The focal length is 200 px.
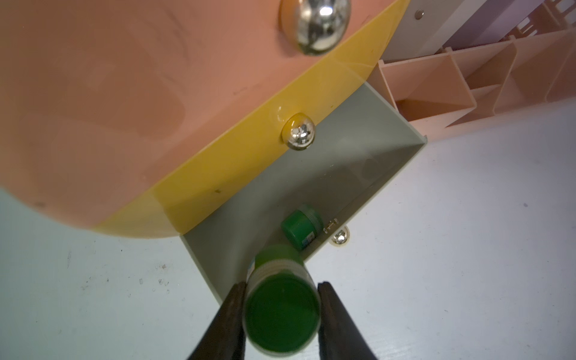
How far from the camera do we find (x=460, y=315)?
0.24 metres

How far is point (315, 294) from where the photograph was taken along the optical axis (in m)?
0.08

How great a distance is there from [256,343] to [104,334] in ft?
0.83

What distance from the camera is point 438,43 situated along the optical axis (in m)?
0.21

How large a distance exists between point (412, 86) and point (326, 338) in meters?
0.27

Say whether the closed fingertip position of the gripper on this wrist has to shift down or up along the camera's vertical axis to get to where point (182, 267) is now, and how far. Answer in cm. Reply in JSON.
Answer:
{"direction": "down", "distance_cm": 4.8}

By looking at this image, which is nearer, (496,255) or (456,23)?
(456,23)

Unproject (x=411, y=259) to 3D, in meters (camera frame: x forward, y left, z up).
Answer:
(0.252, -0.159, -0.096)

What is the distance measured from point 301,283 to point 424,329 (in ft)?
0.84

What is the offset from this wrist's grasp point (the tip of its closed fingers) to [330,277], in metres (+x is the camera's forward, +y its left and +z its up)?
(0.147, -0.055, -0.062)

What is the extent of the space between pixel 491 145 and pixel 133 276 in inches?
19.97

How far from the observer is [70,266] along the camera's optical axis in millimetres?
232

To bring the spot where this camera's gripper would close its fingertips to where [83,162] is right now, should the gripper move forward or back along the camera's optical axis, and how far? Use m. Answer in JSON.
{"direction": "back", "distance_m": 0.040}

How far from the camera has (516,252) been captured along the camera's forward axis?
26.1 cm

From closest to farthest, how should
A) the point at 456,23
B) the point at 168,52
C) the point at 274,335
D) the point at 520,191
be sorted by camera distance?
1. the point at 168,52
2. the point at 274,335
3. the point at 456,23
4. the point at 520,191

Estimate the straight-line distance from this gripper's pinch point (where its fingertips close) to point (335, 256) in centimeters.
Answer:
17.0

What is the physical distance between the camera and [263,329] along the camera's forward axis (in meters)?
0.07

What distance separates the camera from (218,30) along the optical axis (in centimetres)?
5.3

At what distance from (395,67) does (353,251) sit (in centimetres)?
20.5

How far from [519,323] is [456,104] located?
0.841 feet

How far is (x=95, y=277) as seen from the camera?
0.23 m

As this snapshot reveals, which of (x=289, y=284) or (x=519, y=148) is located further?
(x=519, y=148)

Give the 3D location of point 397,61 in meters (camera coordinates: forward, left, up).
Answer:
(0.229, -0.128, 0.124)

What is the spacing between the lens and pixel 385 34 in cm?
12.5

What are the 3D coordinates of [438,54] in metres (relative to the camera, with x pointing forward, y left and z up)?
(0.216, -0.165, 0.124)

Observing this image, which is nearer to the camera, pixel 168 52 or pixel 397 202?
pixel 168 52

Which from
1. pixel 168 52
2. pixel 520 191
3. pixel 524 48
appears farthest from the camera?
pixel 520 191
